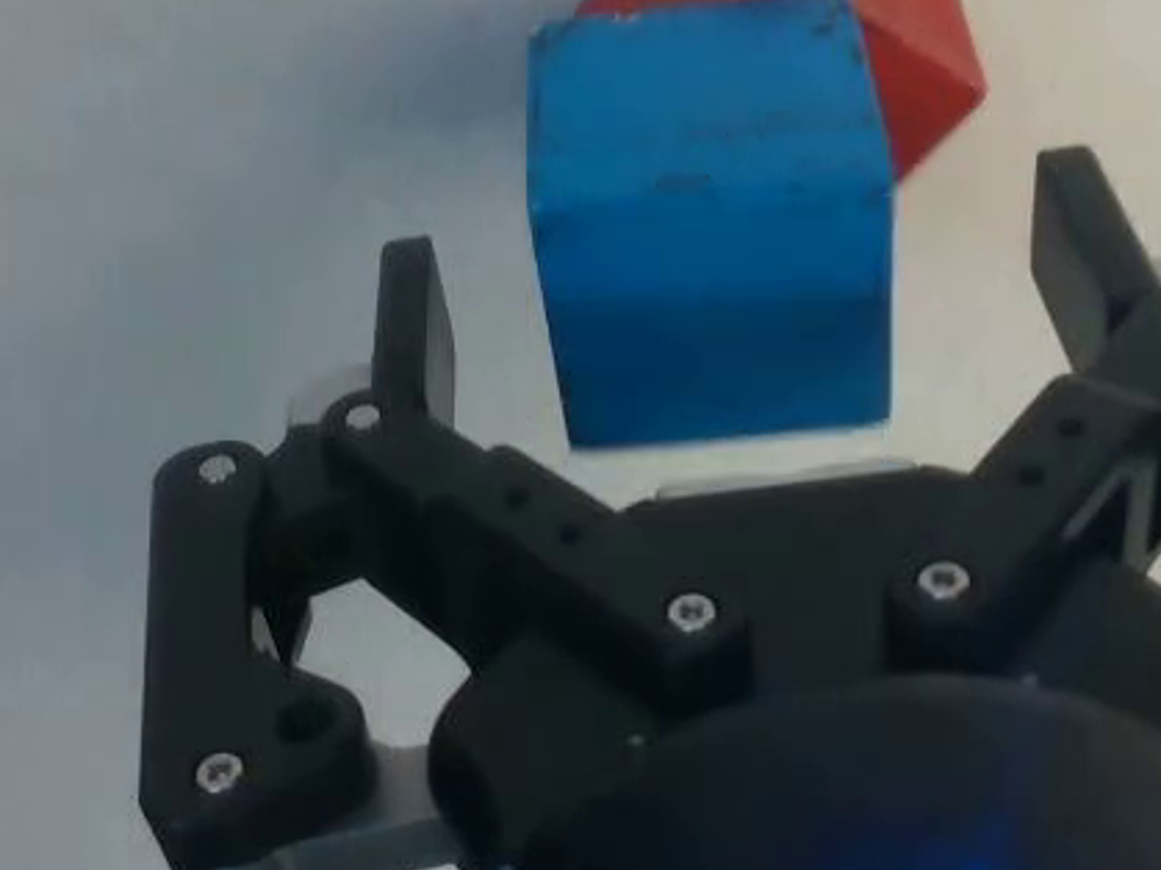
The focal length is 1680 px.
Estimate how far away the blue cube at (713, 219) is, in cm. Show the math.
Actual span ~ 6.4 cm
Edges: (694, 6), (733, 434)
Span in the image = sqrt((733 - 694)**2 + (434 - 6)**2) = 430 px
Distance from the camera = focal length * actual span / span in the image = 1680 * 6.4 / 430 = 25.0 cm
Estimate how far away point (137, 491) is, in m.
0.407
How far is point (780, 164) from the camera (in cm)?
22.5
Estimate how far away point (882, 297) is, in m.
0.235
